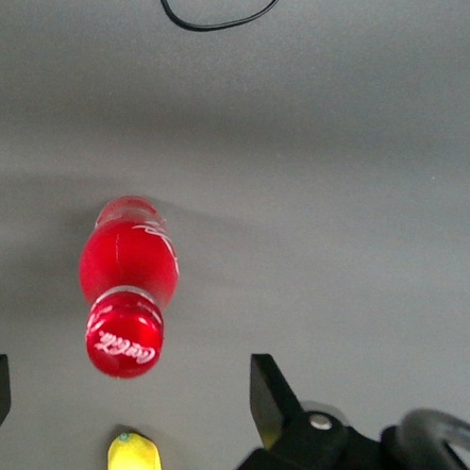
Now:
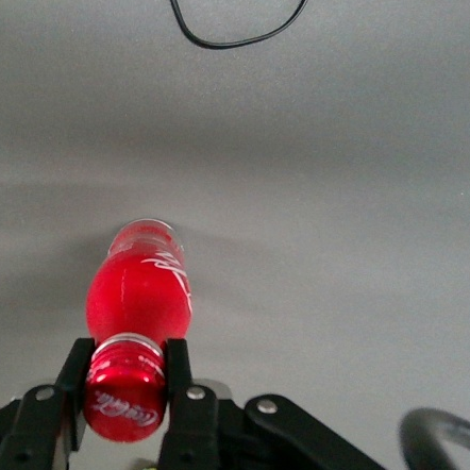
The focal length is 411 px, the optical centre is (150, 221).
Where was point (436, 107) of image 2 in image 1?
[410, 93]
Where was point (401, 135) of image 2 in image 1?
[376, 119]
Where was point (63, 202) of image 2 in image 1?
[49, 176]
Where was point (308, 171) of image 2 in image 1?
[286, 152]
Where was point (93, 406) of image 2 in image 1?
moved
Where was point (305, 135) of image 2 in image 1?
[283, 117]
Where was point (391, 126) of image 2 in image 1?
[367, 110]
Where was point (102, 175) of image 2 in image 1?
[87, 152]
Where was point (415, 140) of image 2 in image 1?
[389, 125]
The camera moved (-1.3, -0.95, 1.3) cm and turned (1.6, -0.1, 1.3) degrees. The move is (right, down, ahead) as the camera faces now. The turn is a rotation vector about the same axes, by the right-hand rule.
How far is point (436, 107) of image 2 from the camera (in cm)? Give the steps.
In image 1: (410, 93)
Lens distortion: small
Without the rotation = (410, 93) rotated by (-1.6, 0.1, -1.3) degrees = (406, 100)
Shift in x = 406 - 436 = -30 px
Pixels from centre = 406 - 150 = 256 px
Depth = (focal length * move right - pixels from centre * move ahead) / shift = (411 * (-1.3) - 256 * 1.3) / (-30) = (-534.3 - 332.8) / (-30) = -867.1 / (-30) = 28.9 cm
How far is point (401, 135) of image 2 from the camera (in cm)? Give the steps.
In image 1: (376, 119)
Lens distortion: small
Without the rotation = (376, 119) rotated by (-1.6, 0.1, -1.3) degrees = (373, 126)
Shift in x = 373 - 401 = -28 px
Pixels from centre = 373 - 150 = 223 px
Depth = (focal length * move right - pixels from centre * move ahead) / shift = (411 * (-1.3) - 223 * 1.3) / (-28) = (-534.3 - 289.9) / (-28) = -824.2 / (-28) = 29.4 cm
